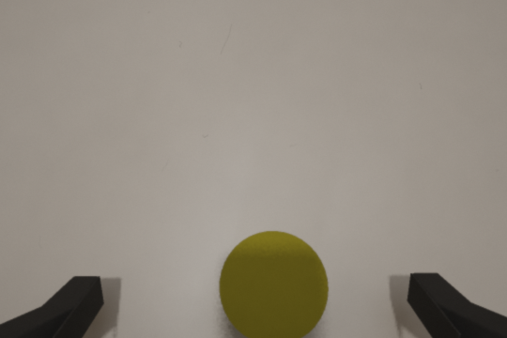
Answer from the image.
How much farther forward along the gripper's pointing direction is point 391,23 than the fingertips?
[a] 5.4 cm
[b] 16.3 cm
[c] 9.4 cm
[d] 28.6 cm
[c]

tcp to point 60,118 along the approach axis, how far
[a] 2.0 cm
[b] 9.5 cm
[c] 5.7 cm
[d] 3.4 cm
[c]

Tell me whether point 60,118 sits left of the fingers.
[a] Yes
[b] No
[a]

